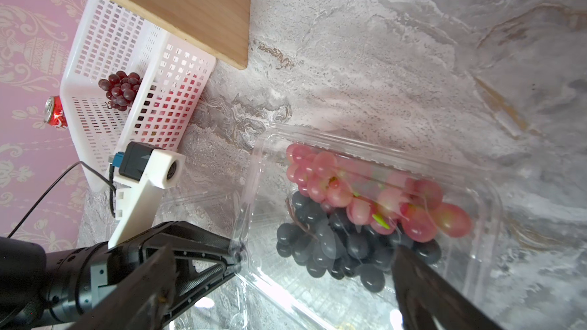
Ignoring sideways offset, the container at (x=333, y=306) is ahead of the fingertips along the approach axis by 5.9cm.
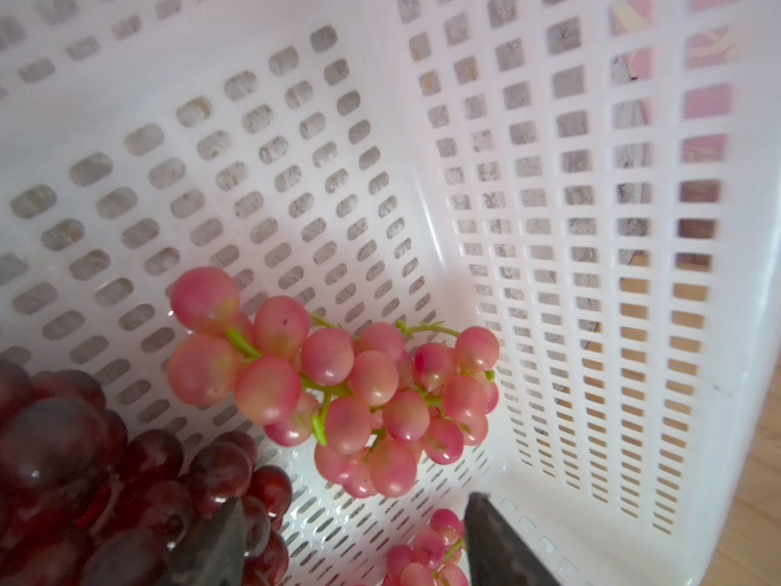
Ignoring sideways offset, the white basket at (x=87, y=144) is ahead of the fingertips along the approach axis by 4.2cm.
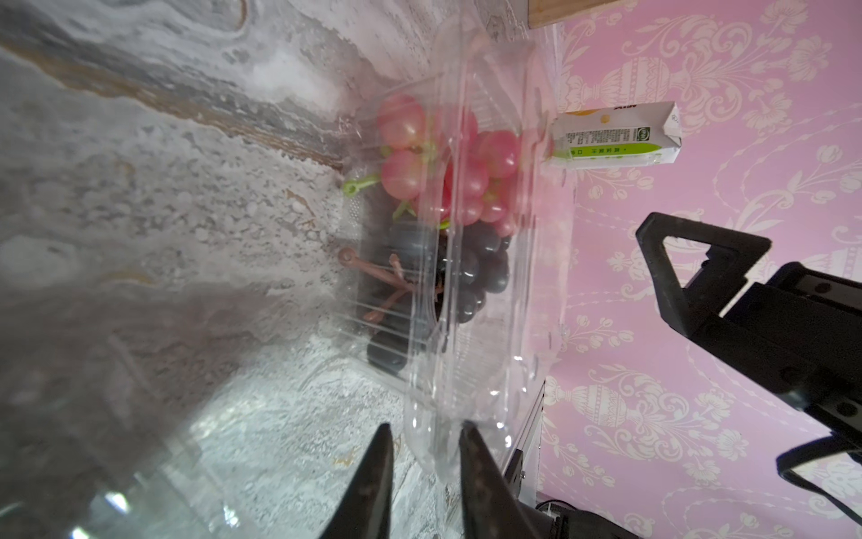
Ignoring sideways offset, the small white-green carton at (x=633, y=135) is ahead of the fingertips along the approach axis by 24.6cm.
